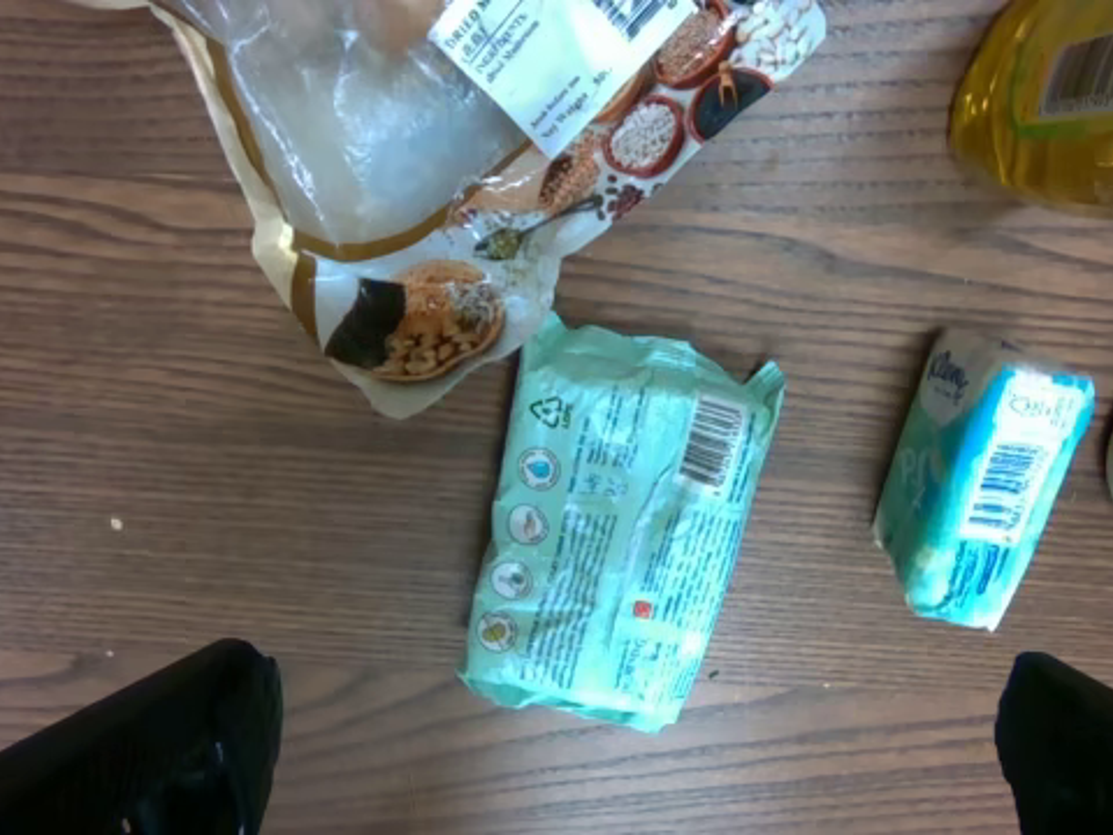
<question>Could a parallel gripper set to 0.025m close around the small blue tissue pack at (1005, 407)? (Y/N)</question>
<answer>N</answer>
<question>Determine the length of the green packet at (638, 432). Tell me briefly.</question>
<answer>About 0.123m.</answer>
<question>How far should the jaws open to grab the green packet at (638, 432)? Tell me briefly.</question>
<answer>Close to 0.074m.</answer>
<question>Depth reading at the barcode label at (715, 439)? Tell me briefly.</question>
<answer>Around 0.219m.</answer>
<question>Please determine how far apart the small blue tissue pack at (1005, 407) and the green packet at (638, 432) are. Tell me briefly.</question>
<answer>That's roughly 0.096m.</answer>
